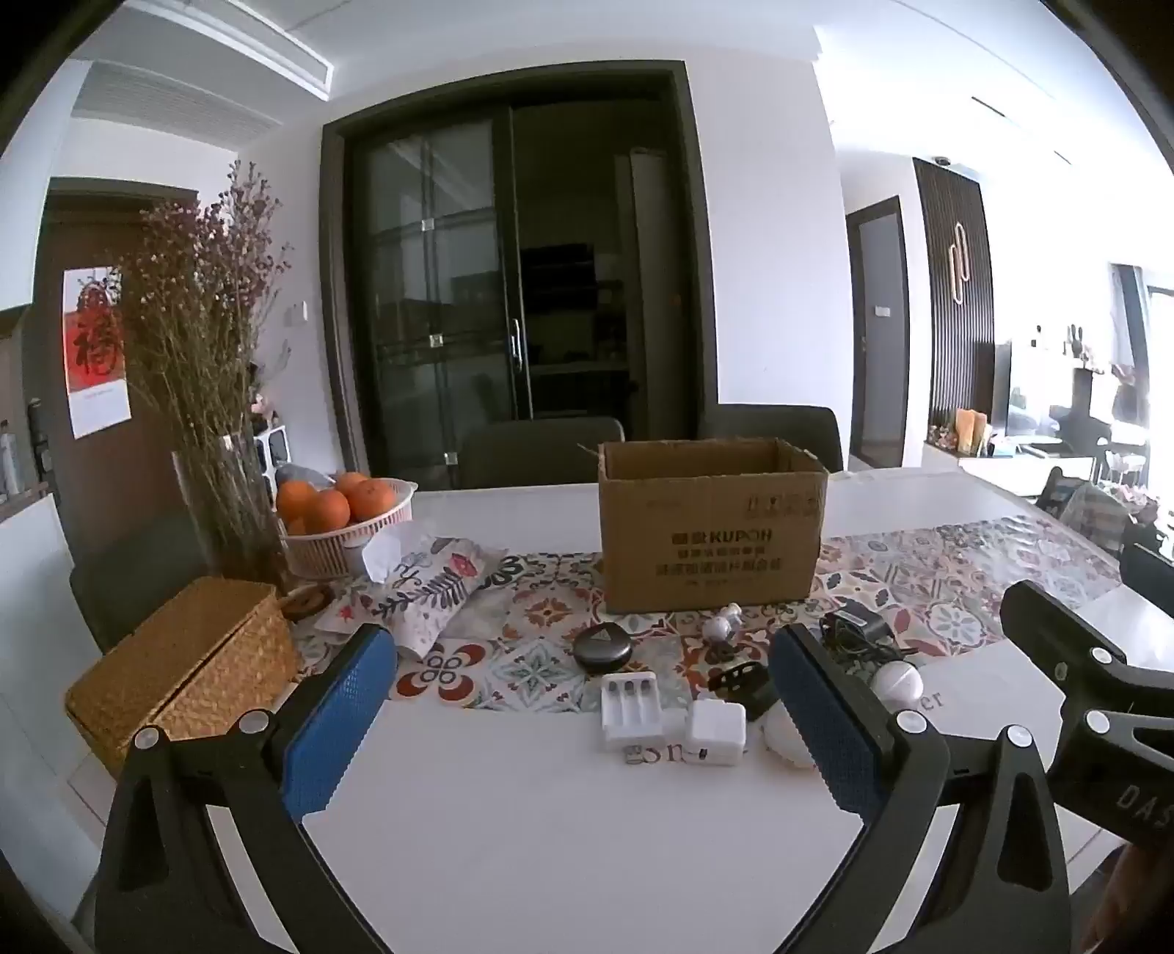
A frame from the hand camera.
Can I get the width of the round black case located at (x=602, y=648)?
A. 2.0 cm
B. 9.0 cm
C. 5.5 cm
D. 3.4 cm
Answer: C
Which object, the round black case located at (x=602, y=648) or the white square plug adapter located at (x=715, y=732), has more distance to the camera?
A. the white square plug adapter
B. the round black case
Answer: B
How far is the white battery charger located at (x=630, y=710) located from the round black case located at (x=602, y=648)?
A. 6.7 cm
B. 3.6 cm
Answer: A
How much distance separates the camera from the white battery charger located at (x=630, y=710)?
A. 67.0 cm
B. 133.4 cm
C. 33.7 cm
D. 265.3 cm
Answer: C
